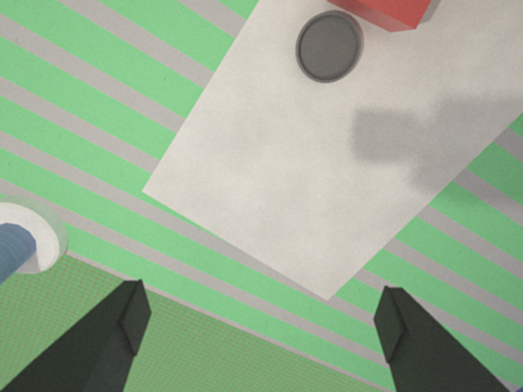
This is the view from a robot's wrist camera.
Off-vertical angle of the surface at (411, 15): 90°
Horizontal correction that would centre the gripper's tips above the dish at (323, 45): 9 centimeters
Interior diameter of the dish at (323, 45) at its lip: 5 centimeters
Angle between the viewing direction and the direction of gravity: 25°
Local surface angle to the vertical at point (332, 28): 90°
